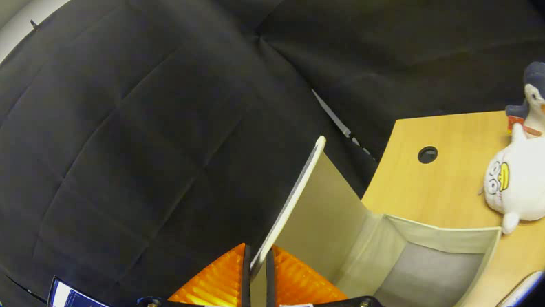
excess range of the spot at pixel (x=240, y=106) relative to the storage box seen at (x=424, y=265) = 473 mm
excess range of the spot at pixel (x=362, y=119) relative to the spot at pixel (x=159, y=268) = 200 mm
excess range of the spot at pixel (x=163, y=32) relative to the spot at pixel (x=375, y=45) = 123 mm
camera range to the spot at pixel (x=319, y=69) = 769 mm
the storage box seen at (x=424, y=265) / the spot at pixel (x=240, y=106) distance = 764 mm
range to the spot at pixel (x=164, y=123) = 682 mm
